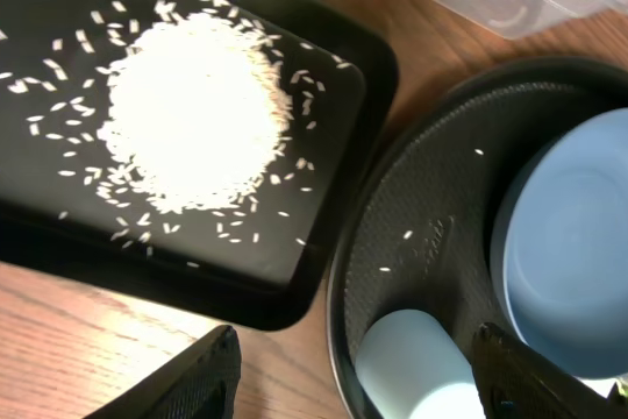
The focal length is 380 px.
distance from fingertips to the round black tray @ (439, 182) (millimeters) = 200
distance from fingertips to the black rectangular tray @ (250, 289) (millimeters) = 177
distance from fingertips to the bowl @ (608, 236) (millimeters) = 312
